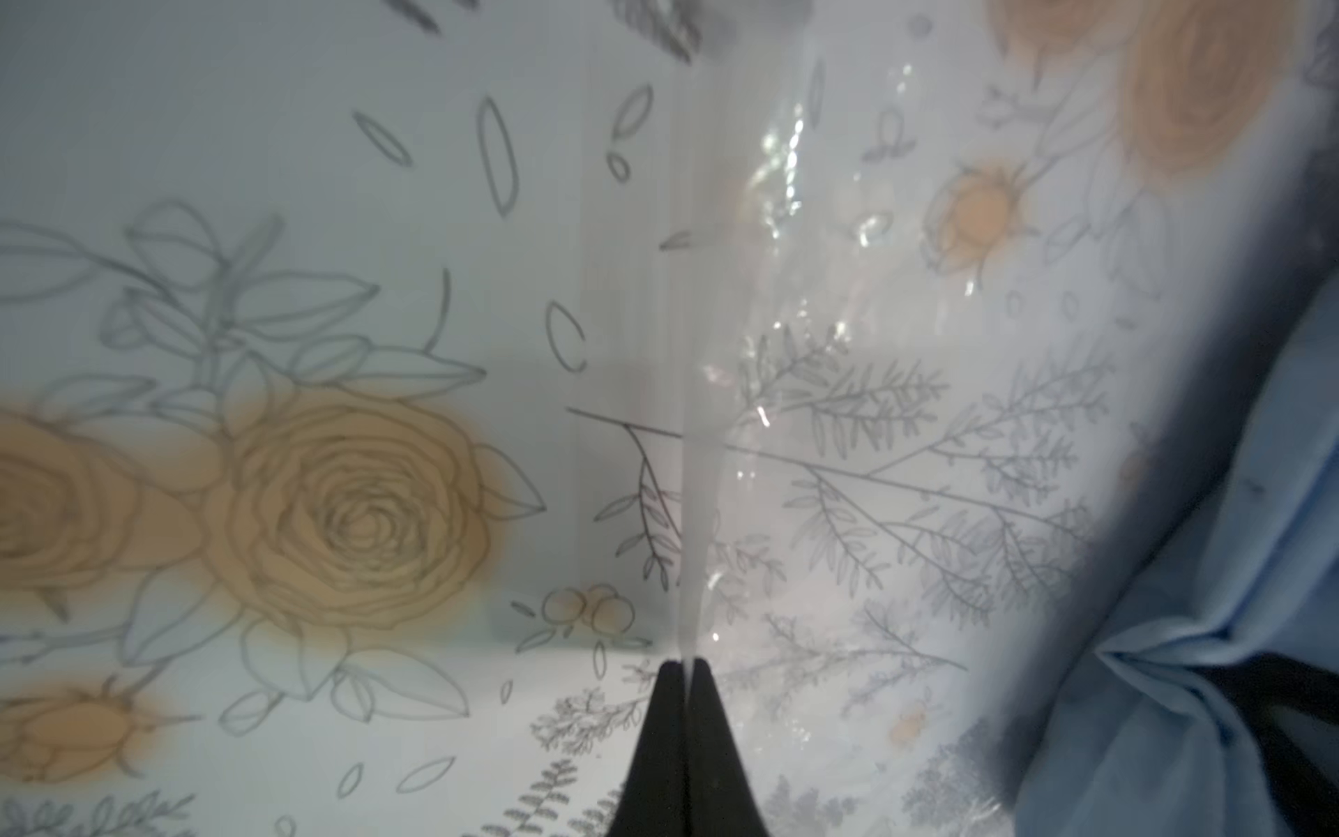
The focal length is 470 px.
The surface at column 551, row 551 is 0.0 centimeters above the work surface.
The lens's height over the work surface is 7.6 centimeters.
